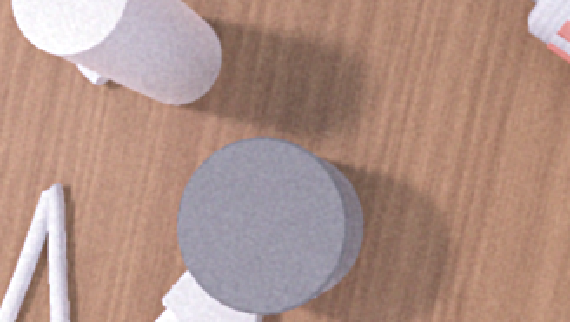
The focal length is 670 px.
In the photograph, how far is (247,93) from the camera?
0.240 metres

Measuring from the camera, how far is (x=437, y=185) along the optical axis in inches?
8.77

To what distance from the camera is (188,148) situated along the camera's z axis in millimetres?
243

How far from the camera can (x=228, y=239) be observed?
194 millimetres

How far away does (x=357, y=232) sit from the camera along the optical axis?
0.681ft

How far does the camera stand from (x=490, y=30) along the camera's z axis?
0.735 ft

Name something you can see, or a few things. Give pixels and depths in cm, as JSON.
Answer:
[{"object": "cylinder", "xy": [268, 225], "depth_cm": 19.1}]

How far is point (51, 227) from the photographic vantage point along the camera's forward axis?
246 mm
